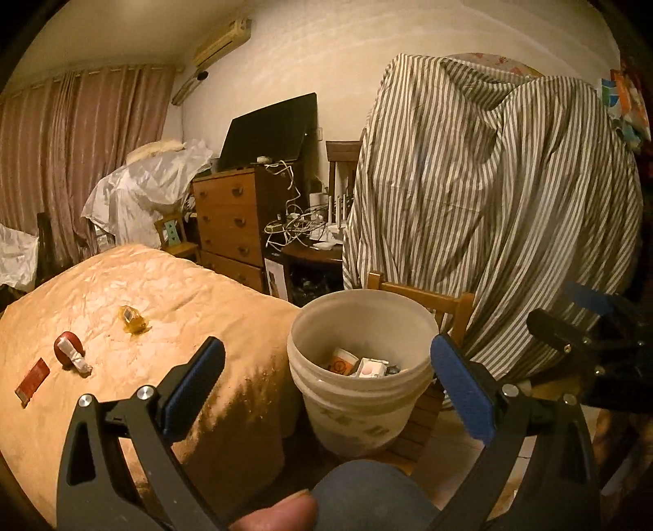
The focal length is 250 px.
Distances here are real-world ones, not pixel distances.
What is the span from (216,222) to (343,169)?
3.090 ft

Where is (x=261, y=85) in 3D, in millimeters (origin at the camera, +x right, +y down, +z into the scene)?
(-520, -1411, 1490)

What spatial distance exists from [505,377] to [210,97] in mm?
2971

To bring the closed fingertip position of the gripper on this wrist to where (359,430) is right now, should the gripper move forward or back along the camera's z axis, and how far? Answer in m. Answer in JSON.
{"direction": "forward", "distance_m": 0.211}

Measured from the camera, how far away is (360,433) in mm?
347

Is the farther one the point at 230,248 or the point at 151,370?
the point at 230,248

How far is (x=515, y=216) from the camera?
2.074 feet

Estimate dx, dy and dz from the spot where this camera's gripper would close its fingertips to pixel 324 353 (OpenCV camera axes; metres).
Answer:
(-0.010, 0.136, 0.359)

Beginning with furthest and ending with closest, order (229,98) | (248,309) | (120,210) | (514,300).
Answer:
(229,98) > (120,210) > (514,300) > (248,309)

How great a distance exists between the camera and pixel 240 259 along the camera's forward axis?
1.553 metres

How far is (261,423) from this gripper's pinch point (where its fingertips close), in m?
0.316

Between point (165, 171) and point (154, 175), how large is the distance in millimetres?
112

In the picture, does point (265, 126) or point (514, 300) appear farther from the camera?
point (265, 126)

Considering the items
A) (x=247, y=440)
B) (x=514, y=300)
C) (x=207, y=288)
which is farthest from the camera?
(x=514, y=300)

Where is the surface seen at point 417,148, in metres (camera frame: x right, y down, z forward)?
(0.298, -0.405, 0.736)

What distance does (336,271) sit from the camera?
1.043m

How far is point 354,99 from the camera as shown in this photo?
47.46 inches

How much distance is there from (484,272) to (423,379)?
1.816 ft

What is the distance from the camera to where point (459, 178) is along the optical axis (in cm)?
68.8

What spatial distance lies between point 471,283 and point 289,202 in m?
1.031

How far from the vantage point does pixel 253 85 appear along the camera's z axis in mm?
1524

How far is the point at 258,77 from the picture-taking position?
58.33 inches

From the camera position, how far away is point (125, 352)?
347 mm

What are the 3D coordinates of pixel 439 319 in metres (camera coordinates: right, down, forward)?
(0.244, 0.112, 0.509)

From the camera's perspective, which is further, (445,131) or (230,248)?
(230,248)

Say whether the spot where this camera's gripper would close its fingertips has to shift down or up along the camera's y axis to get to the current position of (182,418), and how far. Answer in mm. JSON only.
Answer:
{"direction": "down", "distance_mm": 21}

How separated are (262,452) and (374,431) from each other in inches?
7.66
